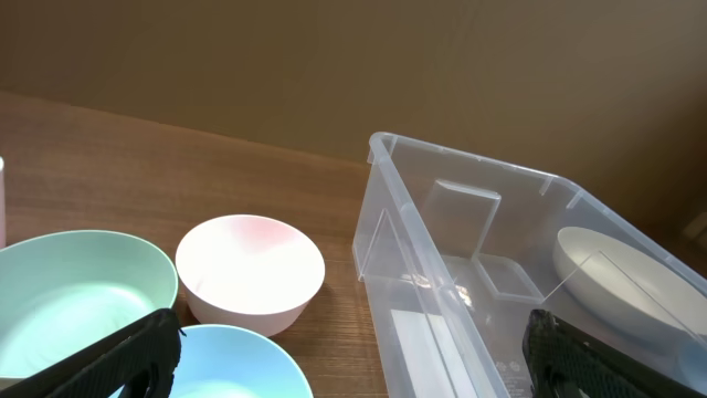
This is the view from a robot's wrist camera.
Operator: Side offset from my fingertips to the pink bowl at (249, 261), in inches? Positive means right.
Robot: -4.0
Operator: How far should the end effector advance along its axis to be level with the light blue bowl at (234, 365), in inches?
Robot: 3.7
Operator: How far ahead of your fingertips is the container at (472, 219), counting only the way the gripper faces, in inches?
Robot: 12.6
Operator: how much to move the arm left or right and up or down so it lines up with the light blue bowl at (234, 365)
Report lengths in inches. Use signs: + is right and down.
Robot: -3.1, 5.2
Operator: Looking at this frame, should the TCP go left to align with the container at (472, 219)? Write 1 for yes and 0 for no.
Robot: 0
Operator: What's the approach distance from the fingertips to the pink bowl at (249, 261), in inches?
Robot: 8.4
